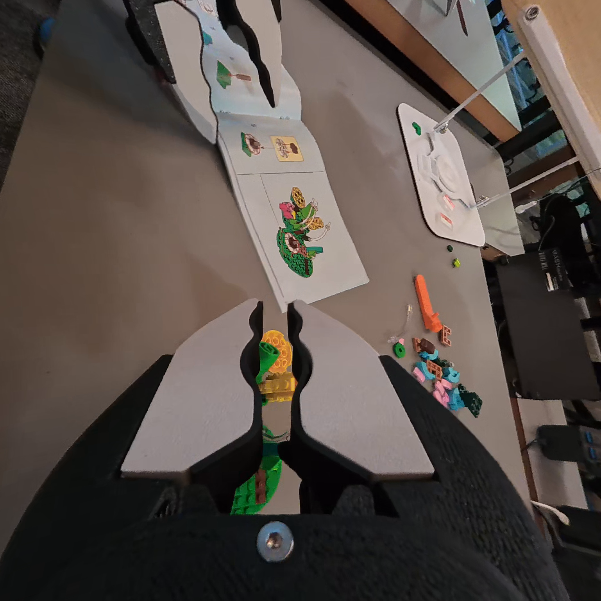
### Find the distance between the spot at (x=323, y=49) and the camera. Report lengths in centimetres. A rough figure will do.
45 cm

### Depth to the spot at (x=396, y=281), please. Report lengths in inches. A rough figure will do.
15 in

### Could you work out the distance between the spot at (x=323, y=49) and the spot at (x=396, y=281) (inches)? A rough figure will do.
13 in

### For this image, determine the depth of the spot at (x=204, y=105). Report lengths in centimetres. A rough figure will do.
25 cm

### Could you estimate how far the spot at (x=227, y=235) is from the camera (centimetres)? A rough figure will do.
27 cm

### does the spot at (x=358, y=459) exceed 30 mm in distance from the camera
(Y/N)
Y

